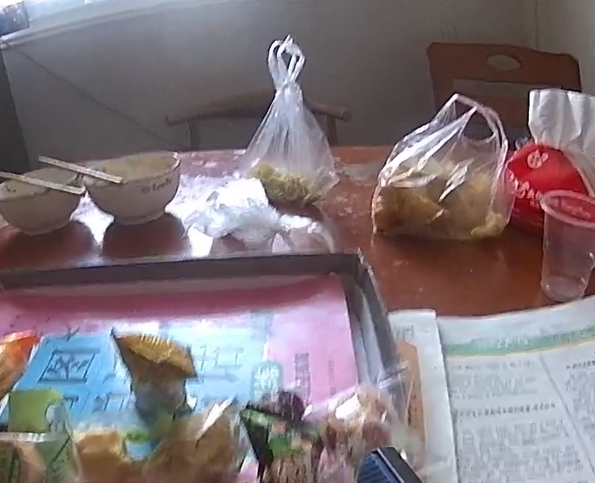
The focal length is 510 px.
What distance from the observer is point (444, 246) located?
477mm

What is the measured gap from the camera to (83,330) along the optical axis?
346 millimetres

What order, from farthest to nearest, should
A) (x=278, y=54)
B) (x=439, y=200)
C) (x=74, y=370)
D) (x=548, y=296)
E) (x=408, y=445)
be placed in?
(x=278, y=54) > (x=439, y=200) > (x=548, y=296) > (x=74, y=370) > (x=408, y=445)

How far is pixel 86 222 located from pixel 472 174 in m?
0.434

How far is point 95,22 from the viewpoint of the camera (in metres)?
1.233

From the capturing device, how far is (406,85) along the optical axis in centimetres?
134.2

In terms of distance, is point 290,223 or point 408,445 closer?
point 408,445

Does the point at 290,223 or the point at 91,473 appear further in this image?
the point at 290,223

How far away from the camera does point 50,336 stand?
33.9 cm

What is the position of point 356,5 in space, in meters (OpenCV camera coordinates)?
(0.188, -0.626, 1.256)

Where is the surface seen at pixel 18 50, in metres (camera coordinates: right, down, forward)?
(-0.752, -0.578, 1.227)

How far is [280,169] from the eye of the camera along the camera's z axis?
1.866 ft

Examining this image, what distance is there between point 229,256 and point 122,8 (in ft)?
3.733

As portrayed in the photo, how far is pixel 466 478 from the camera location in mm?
241

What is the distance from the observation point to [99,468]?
0.207m

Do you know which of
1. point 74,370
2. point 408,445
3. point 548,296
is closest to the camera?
point 408,445

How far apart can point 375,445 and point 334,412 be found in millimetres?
29

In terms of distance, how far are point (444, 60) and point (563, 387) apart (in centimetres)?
99.9

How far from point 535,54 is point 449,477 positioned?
1.190 metres

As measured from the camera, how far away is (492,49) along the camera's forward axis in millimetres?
1136

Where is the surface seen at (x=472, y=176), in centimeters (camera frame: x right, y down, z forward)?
(17.2, -6.5, 47.1)

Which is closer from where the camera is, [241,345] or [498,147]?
[241,345]

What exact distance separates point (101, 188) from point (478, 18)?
120.5cm
